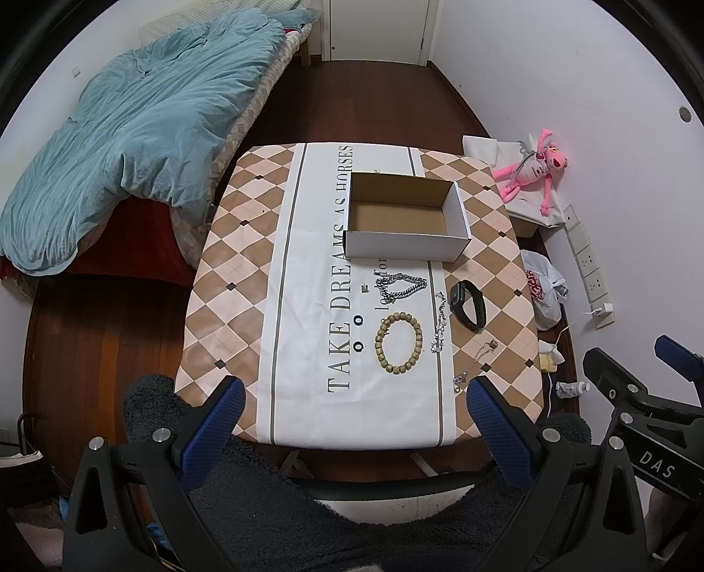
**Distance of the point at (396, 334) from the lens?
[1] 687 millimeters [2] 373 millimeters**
2

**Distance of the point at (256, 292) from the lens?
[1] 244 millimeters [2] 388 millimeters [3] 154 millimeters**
2

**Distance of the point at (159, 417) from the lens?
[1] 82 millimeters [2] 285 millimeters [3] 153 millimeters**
2

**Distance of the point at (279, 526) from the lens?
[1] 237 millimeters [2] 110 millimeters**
1

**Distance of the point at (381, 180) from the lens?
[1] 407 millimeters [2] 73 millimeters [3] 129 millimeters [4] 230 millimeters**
1

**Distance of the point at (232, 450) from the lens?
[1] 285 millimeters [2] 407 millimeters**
1

